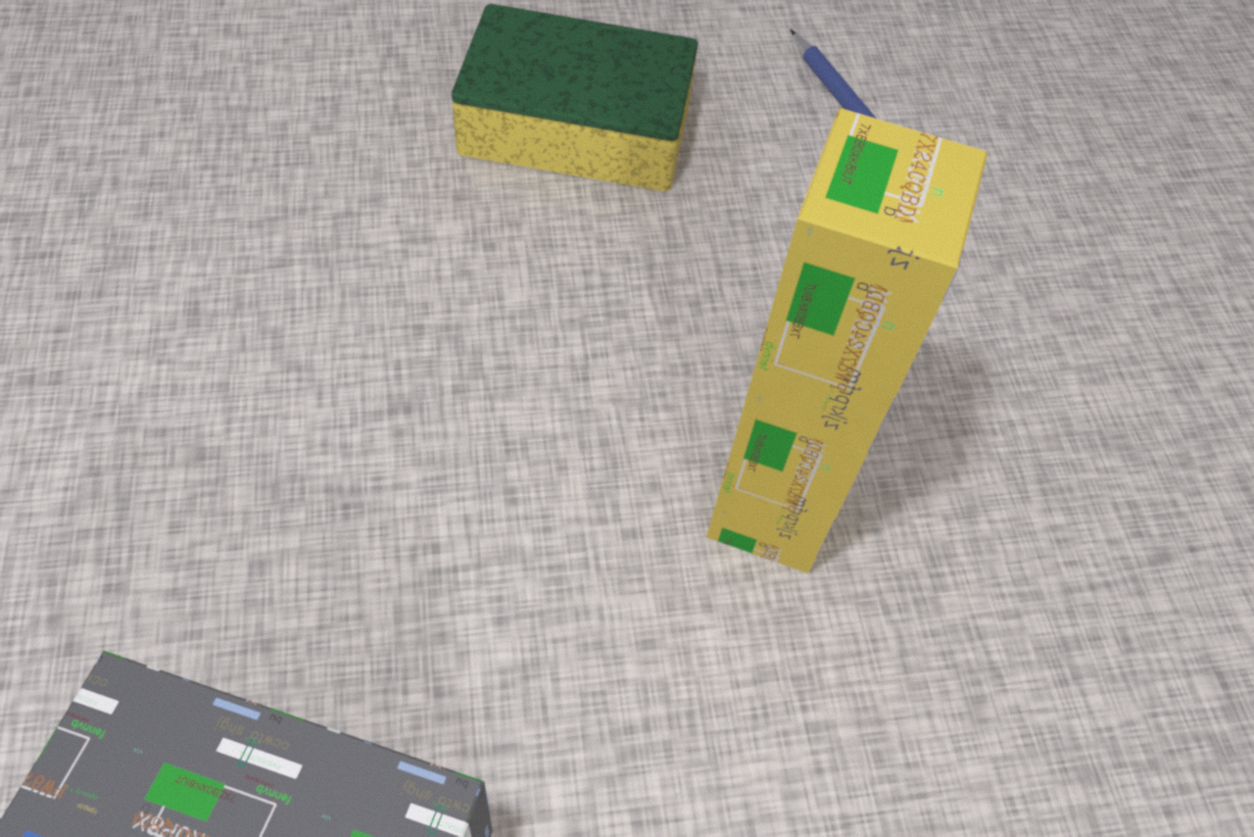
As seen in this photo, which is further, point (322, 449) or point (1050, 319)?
point (1050, 319)

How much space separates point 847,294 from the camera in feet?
1.01

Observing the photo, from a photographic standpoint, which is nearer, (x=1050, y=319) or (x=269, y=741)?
(x=269, y=741)

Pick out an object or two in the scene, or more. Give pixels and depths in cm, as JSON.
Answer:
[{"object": "box", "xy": [844, 328], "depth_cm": 32.0}]

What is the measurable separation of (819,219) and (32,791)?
27.6 centimetres

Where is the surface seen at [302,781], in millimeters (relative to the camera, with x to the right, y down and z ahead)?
(-96, 107, 323)

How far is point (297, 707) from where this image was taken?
40.4 centimetres

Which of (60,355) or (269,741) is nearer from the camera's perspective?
(269,741)

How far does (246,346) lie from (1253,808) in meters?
0.45

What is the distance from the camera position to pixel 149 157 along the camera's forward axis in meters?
0.55

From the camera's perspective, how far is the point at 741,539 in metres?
0.44

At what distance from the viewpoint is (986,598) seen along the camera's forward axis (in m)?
0.45

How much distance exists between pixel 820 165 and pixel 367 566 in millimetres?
243

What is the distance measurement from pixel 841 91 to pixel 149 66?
14.58 inches

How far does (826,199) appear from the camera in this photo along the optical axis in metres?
0.29

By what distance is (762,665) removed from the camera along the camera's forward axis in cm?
42.4

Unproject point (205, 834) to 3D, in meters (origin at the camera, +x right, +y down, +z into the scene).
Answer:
(-0.121, 0.119, 0.313)

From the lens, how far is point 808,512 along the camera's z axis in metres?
0.41
